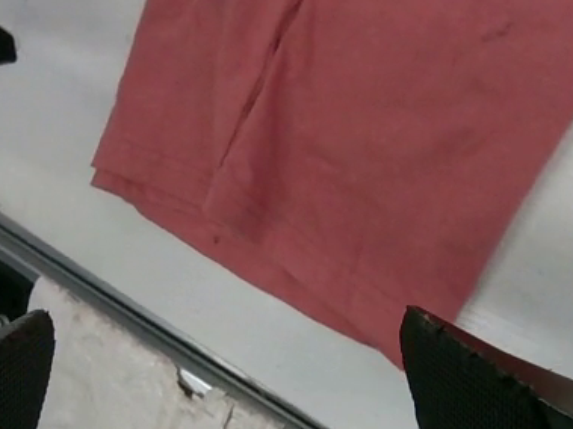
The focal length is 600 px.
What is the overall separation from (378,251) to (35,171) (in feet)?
0.80

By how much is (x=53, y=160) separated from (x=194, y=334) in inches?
6.02

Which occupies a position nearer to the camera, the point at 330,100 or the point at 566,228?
the point at 566,228

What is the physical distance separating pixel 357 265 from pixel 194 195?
3.97 inches

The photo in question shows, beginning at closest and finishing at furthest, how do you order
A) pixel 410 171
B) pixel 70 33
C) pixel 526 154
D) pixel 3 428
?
1. pixel 3 428
2. pixel 526 154
3. pixel 410 171
4. pixel 70 33

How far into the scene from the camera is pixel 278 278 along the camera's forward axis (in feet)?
1.02

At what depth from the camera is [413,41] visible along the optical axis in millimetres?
280

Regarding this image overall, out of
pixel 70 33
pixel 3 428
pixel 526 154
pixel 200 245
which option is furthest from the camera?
pixel 70 33

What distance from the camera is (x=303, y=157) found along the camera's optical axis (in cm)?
30.5

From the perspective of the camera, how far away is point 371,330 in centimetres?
28.5

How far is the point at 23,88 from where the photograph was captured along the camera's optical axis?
15.61 inches

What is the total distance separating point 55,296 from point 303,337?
0.569ft

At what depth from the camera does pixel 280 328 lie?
32.2 centimetres

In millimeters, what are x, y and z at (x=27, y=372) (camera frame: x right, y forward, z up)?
(-58, 128, -36)

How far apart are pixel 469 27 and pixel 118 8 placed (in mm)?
207

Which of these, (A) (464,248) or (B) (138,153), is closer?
(A) (464,248)

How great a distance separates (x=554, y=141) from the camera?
254mm

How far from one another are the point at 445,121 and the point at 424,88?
0.72 inches

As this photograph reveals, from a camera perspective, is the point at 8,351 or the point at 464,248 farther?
the point at 464,248

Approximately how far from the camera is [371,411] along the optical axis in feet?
0.99

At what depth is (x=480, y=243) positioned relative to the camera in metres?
0.27

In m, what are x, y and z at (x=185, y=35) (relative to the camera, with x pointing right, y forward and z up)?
(-0.057, 0.334, 0.100)

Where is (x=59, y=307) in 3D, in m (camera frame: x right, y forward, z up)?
(-0.149, 0.377, -0.061)
